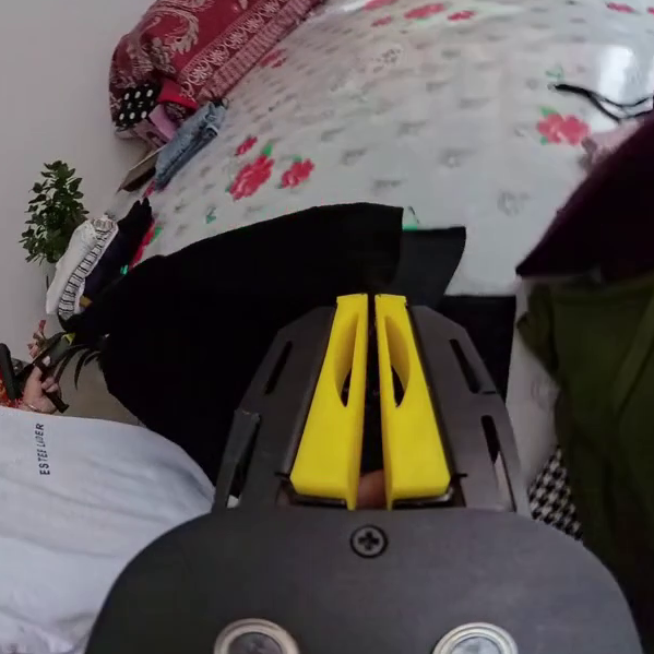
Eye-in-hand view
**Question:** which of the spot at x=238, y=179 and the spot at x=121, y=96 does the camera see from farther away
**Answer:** spot at x=121, y=96

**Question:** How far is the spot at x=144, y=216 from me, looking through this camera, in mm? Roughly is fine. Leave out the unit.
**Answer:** 1093

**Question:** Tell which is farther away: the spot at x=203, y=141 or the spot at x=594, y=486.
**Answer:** spot at x=203, y=141

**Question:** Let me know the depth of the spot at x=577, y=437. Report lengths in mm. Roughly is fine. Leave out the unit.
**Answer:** 222

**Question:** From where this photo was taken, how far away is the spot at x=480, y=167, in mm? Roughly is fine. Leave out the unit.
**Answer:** 433

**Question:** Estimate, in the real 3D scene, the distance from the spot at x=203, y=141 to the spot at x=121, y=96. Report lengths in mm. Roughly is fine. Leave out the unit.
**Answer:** 1019

